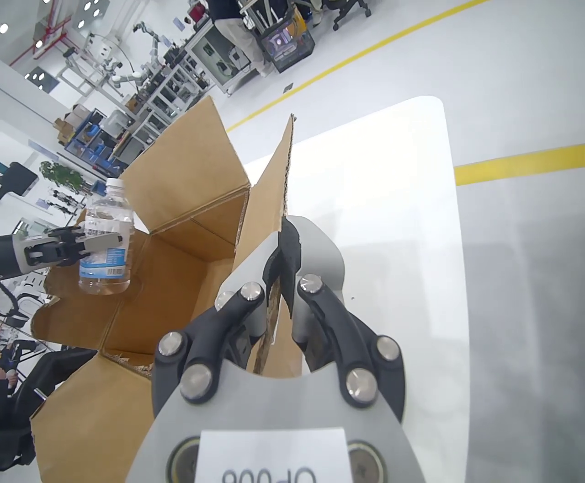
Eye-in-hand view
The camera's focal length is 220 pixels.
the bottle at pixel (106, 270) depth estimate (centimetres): 31.5
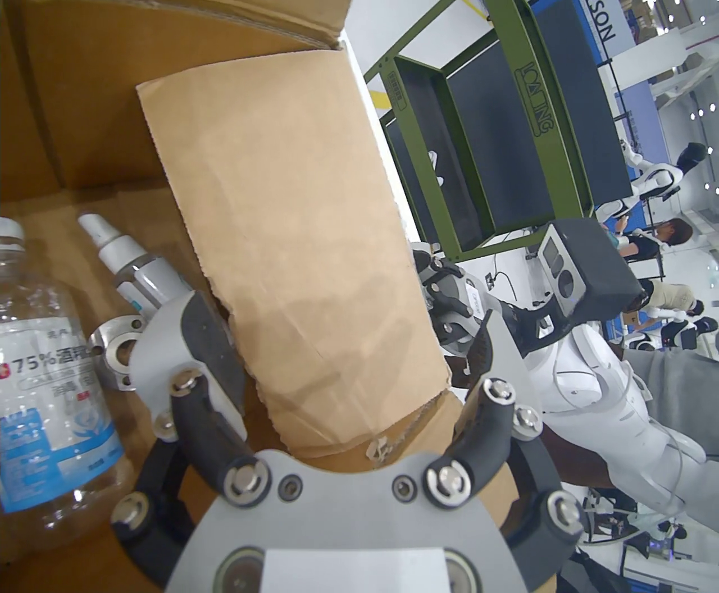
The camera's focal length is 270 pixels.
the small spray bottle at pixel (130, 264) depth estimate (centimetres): 18.2
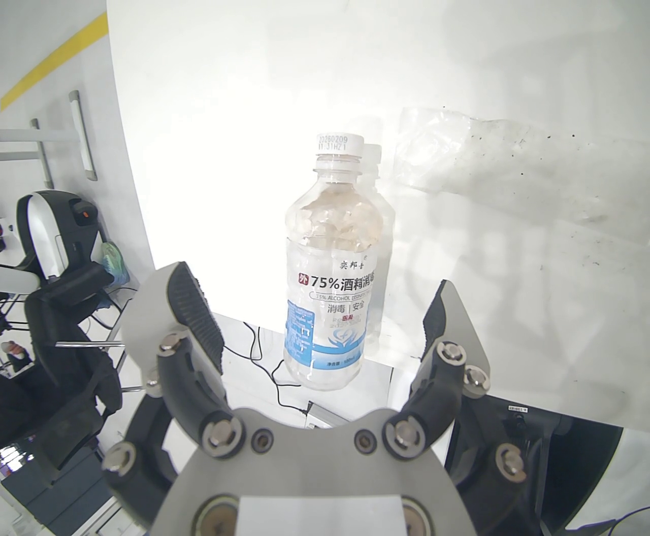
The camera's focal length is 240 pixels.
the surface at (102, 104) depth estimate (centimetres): 114.2
